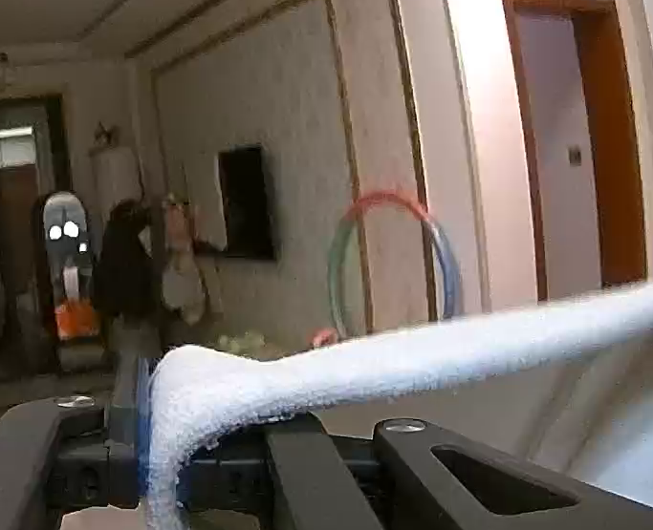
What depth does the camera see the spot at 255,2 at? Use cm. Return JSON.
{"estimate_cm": 375.6}
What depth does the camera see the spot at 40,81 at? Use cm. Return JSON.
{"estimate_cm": 482.6}
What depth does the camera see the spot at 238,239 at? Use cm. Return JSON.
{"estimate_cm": 419.9}
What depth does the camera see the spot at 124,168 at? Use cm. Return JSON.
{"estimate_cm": 510.9}
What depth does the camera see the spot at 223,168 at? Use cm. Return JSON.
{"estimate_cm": 420.5}
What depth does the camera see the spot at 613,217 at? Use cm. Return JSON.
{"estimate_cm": 355.5}
